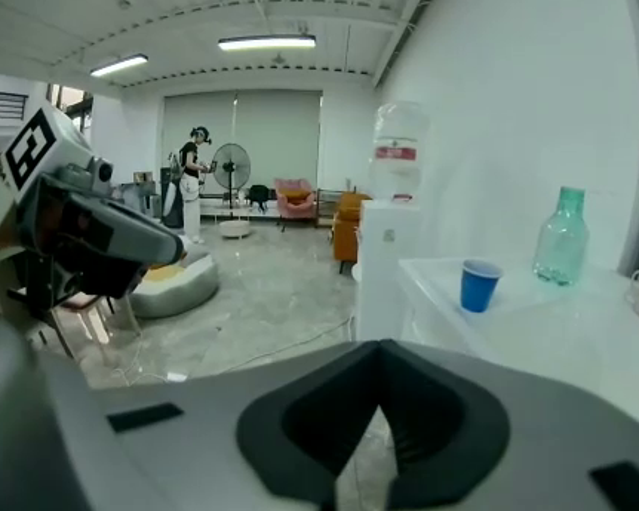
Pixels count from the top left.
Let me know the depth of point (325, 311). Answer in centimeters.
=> roughly 169.3 cm
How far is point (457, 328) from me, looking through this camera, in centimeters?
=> roughly 26.1 cm
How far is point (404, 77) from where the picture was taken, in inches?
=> roughly 79.7 in
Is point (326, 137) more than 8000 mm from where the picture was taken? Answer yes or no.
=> no
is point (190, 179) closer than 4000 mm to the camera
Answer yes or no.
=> yes
